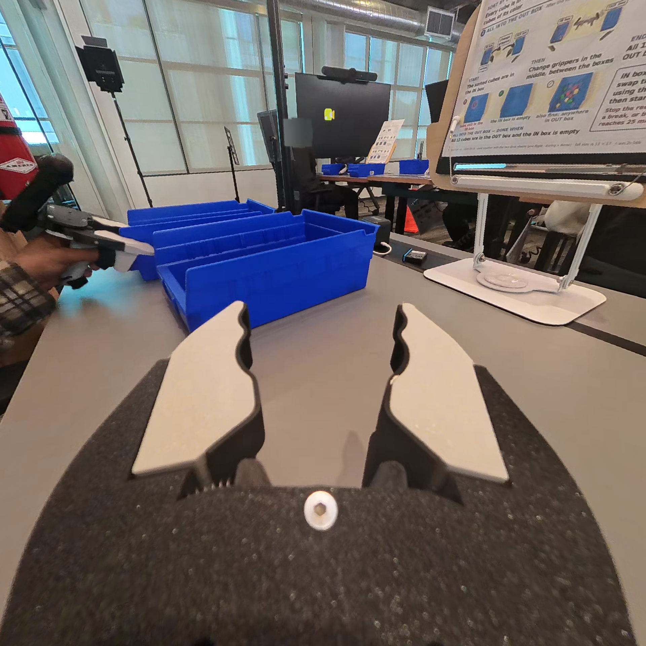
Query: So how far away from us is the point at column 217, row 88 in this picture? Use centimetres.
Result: 422.6cm
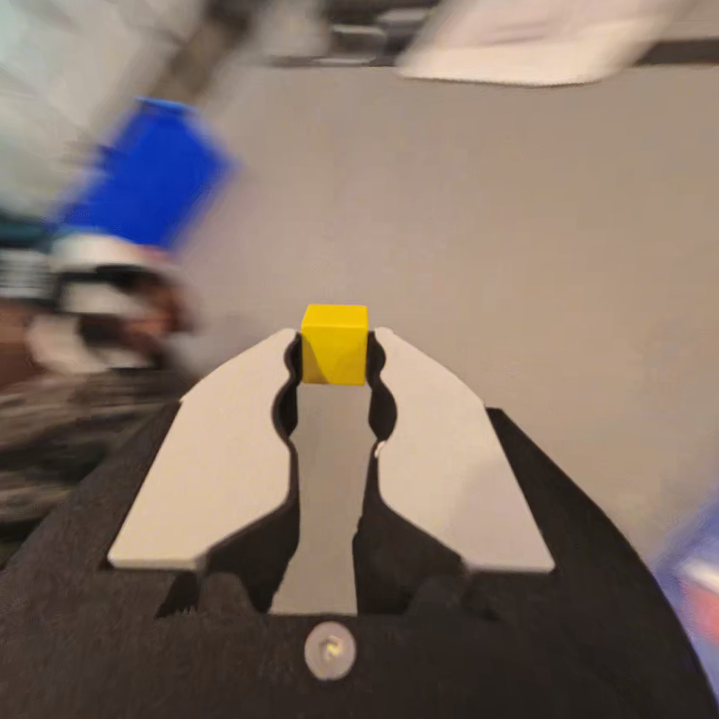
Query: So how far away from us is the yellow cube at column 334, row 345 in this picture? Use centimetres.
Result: 12.4cm
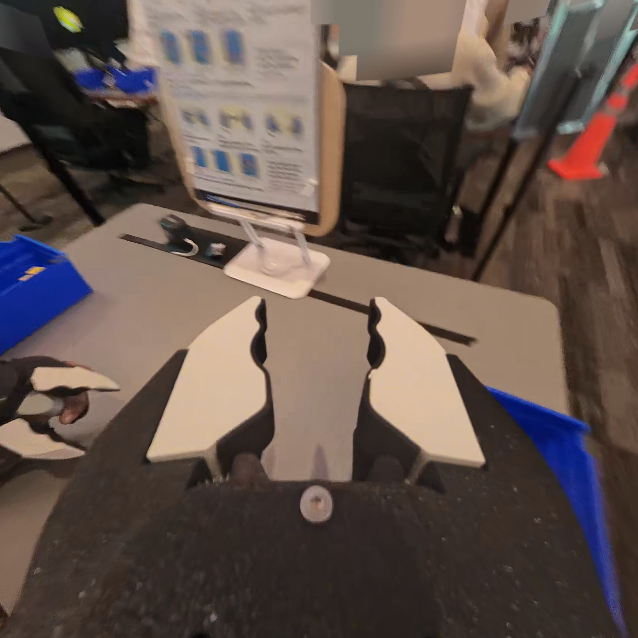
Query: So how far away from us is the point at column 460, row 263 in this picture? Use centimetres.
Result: 174.2cm
